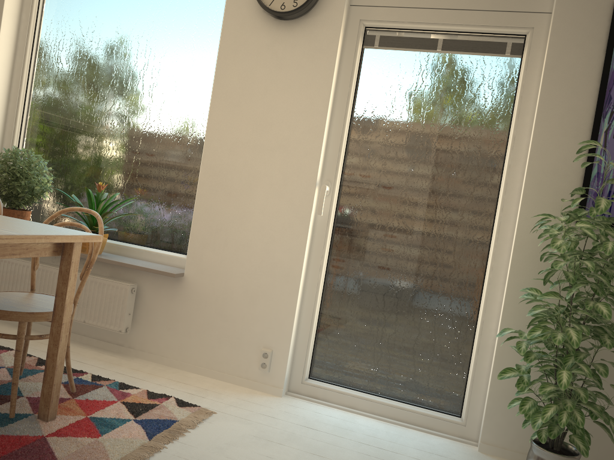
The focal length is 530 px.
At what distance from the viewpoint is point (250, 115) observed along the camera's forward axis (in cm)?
284

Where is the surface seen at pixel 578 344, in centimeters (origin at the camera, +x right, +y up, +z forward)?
(95, -42, 186)

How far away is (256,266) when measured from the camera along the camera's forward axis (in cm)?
282

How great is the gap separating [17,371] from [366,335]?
5.22 feet

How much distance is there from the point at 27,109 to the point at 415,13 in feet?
8.36

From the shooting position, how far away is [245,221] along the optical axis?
2840mm

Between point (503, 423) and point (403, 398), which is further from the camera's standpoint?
point (403, 398)

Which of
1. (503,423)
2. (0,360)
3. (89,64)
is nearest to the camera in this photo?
(503,423)

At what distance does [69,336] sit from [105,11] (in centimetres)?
210

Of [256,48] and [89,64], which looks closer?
[256,48]

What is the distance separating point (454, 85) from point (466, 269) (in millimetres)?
913

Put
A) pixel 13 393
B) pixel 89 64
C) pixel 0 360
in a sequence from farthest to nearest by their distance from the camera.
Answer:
pixel 89 64 → pixel 0 360 → pixel 13 393

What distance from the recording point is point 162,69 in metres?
3.21

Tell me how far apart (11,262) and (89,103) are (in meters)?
1.08

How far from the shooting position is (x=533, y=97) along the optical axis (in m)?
2.51

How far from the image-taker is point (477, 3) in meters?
2.59

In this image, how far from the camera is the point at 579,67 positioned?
2376mm

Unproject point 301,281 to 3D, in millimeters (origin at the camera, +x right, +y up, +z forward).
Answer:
(-26, -287, 2762)

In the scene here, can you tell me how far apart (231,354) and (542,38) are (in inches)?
87.0

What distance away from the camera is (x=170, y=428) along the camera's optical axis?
2.18 metres

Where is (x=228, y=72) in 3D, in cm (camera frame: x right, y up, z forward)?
(-43, 84, 289)

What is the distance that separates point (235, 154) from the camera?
2.86 meters

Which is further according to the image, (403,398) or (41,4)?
(41,4)
